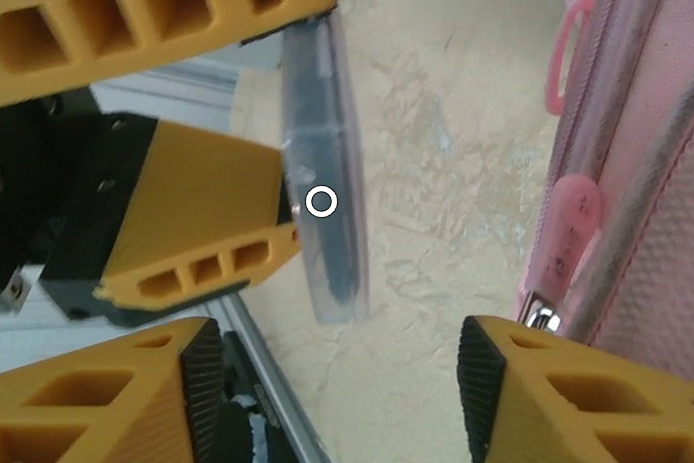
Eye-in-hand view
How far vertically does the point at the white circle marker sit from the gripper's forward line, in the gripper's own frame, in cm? Up: 2.9 cm
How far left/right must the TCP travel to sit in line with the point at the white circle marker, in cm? Left: 0.3 cm
